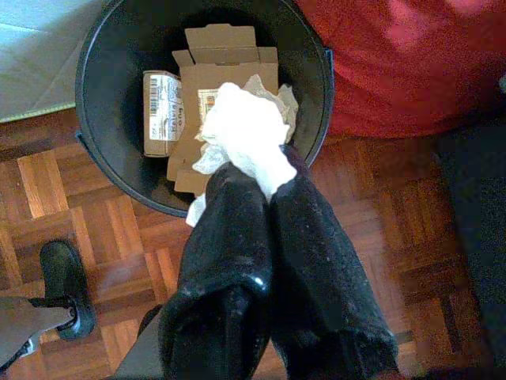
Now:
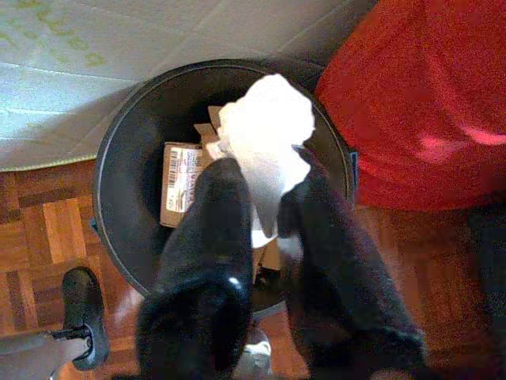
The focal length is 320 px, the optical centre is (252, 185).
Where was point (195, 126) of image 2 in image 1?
[173, 54]
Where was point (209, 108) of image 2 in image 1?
[186, 30]
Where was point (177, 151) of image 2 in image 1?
[156, 78]
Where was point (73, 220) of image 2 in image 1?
[52, 173]
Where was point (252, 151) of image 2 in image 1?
moved
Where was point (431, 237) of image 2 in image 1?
[404, 164]
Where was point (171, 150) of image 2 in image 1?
[151, 77]
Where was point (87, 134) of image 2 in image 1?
[61, 69]
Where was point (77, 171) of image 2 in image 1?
[52, 122]
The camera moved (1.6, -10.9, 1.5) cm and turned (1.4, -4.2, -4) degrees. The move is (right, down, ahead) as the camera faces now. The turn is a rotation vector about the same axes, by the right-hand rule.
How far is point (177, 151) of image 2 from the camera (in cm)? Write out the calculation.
Match in image 1: (156, 78)
Lens distortion: small
Without the rotation = (156, 78) rotated by (-1.4, 4.2, 4) degrees = (189, 83)
Parallax in y = 83 − 151 = -68 px
Pixels from centre = 83 − 185 = -102 px
Depth = (focal length × move down − pixels from centre × move ahead) ÷ parallax = (320 × (-10.9) − (-102) × 1.5) ÷ (-68) = (-3488 − (-153)) ÷ (-68) = -3335 ÷ (-68) = 49.0 cm
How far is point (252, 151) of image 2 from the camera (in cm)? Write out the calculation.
Match in image 1: it moved, so can't triangulate
Estimated depth ≈ 7.8 cm
